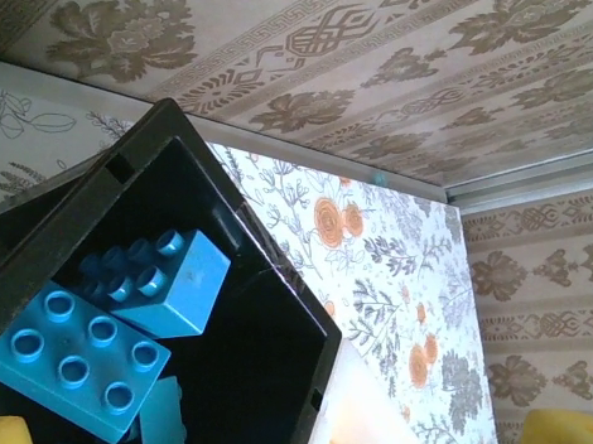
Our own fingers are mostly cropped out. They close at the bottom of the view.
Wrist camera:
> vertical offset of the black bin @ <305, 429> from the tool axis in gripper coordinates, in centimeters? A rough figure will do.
The gripper should go 6 centimeters down.
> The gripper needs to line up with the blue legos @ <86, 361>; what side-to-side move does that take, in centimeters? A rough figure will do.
Approximately 6 centimeters to the left.
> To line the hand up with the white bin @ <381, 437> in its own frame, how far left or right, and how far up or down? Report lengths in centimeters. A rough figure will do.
Go 6 centimeters to the right and 12 centimeters down.
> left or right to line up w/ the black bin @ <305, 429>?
The answer is right.
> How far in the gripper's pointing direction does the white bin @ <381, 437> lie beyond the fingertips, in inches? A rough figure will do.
The white bin @ <381, 437> is 4 inches ahead.
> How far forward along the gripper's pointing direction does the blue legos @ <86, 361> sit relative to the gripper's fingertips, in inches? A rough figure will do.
That'd be 2 inches.
